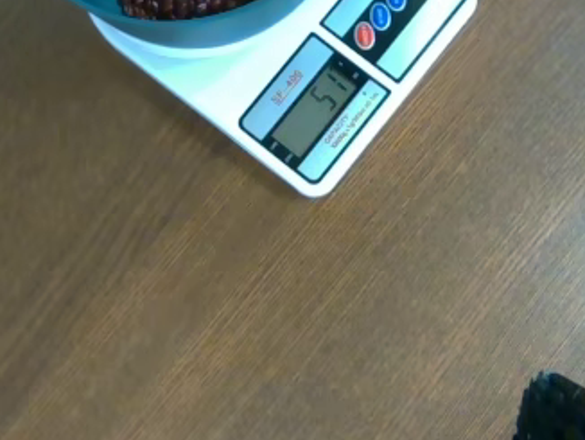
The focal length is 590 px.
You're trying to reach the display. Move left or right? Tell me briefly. I'm going with right.
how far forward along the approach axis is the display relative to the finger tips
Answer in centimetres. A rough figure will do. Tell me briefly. About 24 cm, forward only.
